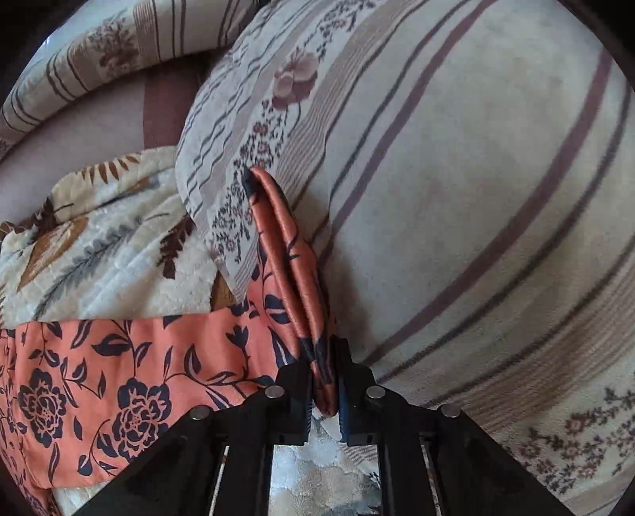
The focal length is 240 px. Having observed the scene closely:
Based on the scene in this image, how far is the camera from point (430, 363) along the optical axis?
10.8cm

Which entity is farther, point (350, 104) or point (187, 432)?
point (350, 104)

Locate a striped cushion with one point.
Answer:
[456,178]

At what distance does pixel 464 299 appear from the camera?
0.091 metres

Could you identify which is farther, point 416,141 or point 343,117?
point 343,117

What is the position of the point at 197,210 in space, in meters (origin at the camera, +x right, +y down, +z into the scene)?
(-0.142, -0.077, 0.245)

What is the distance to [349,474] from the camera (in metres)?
0.147

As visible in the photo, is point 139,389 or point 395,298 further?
point 139,389

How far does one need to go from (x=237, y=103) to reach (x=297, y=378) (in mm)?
241

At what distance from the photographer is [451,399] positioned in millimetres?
98

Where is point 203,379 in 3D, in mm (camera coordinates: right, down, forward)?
(-92, 79, 164)

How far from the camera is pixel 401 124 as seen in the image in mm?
93

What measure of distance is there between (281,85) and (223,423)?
0.701 feet

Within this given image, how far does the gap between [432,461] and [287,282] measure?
3.41 inches

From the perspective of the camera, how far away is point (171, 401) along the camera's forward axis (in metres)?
0.150

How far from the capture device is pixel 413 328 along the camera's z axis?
0.113 meters

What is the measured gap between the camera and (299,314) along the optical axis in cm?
9.8

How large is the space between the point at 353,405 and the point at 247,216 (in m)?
0.154
